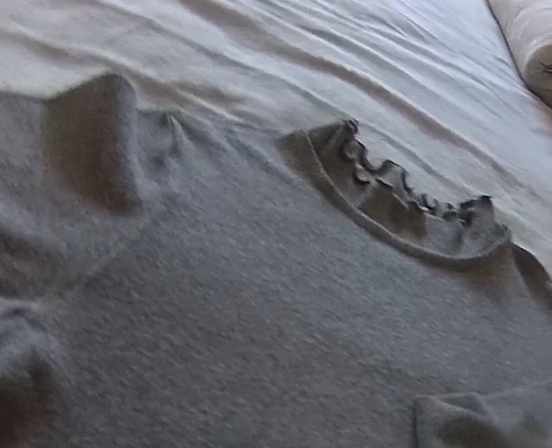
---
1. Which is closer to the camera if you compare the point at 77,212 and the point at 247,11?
the point at 77,212
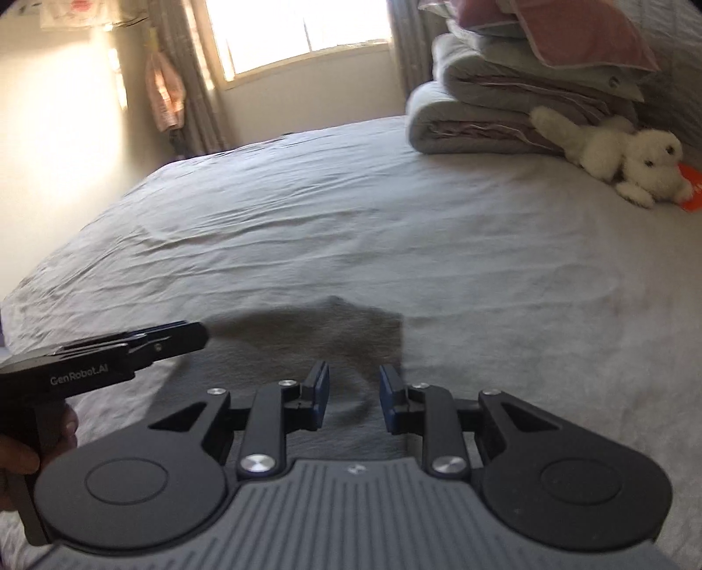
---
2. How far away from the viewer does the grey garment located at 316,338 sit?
218 mm
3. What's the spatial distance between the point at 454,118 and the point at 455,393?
643 mm
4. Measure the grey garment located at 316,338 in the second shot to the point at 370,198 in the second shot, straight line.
348 mm
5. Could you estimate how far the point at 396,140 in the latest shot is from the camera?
879 mm
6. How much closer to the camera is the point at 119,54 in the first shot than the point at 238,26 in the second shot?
1637 mm
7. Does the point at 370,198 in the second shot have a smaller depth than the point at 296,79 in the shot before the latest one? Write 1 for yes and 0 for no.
0
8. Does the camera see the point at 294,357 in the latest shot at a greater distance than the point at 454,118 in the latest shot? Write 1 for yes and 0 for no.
0
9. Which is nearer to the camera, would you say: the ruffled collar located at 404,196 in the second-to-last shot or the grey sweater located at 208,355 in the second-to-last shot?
the grey sweater
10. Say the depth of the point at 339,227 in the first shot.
267 mm
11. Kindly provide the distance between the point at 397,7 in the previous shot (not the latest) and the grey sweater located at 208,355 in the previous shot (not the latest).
540 mm
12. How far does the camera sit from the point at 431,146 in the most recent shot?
675 mm
